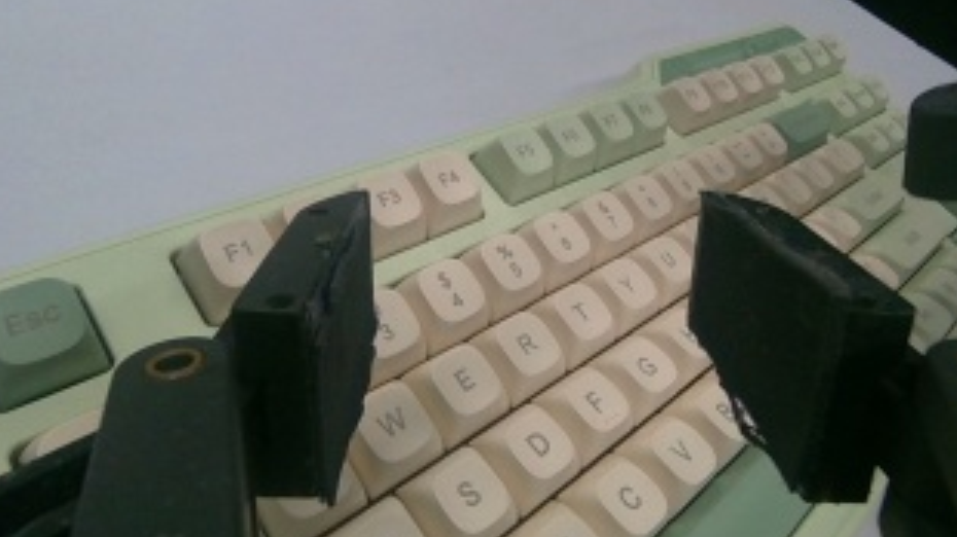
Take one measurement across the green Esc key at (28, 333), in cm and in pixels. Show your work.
Actual size ≈ 1.9 cm
Opposite edges: (10, 287), (52, 391)
Apparent size = sqrt((52 - 10)^2 + (391 - 287)^2) = 112 px
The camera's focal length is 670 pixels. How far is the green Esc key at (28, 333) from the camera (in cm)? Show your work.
Distance from the camera = focal length * actual size / apparent size = 670 * 1.9 / 112 = 11.4 cm
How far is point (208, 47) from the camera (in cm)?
23.8
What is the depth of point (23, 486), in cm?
6.3
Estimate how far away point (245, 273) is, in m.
0.134
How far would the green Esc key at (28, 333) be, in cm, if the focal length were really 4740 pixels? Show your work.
Distance from the camera = focal length * actual size / apparent size = 4740 * 1.9 / 112 = 80.4 cm
